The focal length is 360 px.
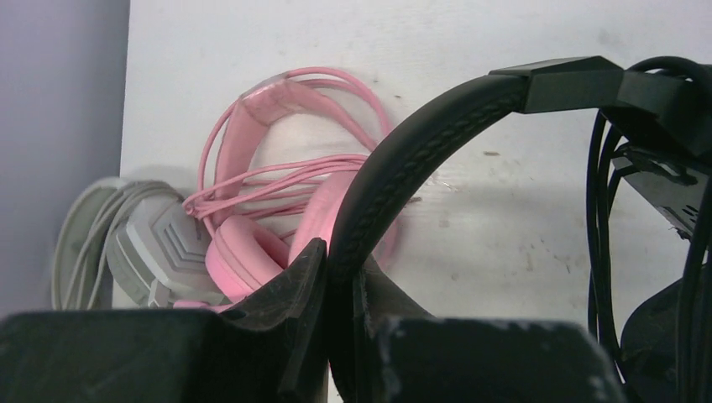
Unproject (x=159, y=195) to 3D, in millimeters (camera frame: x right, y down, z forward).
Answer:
(-173, -10, 320)

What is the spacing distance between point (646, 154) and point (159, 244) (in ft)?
0.991

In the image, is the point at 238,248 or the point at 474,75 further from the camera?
the point at 474,75

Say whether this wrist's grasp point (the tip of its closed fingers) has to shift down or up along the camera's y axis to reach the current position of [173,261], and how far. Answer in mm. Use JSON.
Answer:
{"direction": "down", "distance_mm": 26}

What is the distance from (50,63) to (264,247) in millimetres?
313

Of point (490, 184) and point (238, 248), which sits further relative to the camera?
point (490, 184)

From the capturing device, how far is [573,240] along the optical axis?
293 millimetres

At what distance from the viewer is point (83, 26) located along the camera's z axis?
1.327ft

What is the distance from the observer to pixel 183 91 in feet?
1.280

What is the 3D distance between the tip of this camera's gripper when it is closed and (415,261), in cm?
18.6

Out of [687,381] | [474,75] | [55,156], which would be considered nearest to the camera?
[687,381]

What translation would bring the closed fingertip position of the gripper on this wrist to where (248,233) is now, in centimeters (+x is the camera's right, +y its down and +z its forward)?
(-7.4, 0.4, 12.3)

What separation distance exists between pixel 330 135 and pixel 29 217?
1.027ft

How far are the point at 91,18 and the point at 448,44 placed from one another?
403 millimetres

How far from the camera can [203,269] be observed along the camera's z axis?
0.927ft

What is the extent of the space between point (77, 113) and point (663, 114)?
504mm

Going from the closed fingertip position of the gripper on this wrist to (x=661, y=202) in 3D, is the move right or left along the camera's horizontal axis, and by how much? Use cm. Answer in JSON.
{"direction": "right", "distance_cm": 11.8}

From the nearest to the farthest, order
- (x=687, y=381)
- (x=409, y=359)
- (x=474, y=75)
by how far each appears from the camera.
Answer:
(x=409, y=359)
(x=687, y=381)
(x=474, y=75)

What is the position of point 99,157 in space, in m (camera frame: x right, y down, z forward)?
(-0.298, -0.057, 0.421)

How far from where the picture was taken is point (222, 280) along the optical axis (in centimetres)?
25.2

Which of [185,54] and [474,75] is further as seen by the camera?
[185,54]

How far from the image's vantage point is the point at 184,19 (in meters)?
0.395

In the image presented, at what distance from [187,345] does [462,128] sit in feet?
0.268

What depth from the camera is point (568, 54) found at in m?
0.300

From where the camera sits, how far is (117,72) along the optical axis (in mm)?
422

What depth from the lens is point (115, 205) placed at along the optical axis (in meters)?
0.307

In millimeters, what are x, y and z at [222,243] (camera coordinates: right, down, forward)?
(-96, 27, 263)
